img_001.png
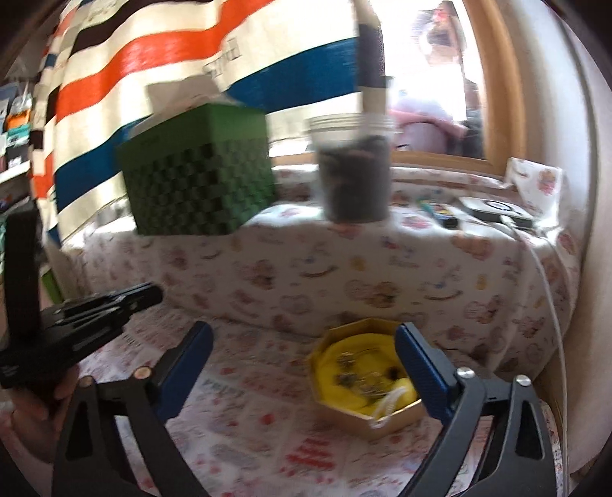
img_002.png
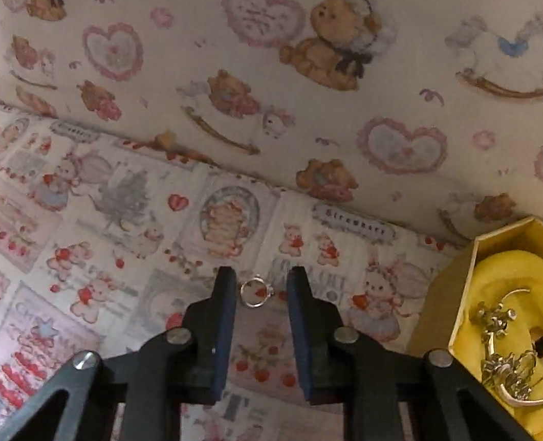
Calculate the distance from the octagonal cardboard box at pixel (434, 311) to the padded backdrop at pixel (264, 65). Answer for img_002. 120 millimeters.
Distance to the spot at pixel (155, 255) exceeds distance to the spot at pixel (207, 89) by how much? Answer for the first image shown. 99 millimeters.
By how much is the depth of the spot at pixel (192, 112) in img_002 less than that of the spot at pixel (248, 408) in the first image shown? 55 millimeters.
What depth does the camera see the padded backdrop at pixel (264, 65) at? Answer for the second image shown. 102 millimeters.
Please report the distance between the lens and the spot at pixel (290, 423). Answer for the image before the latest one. 174 millimeters.
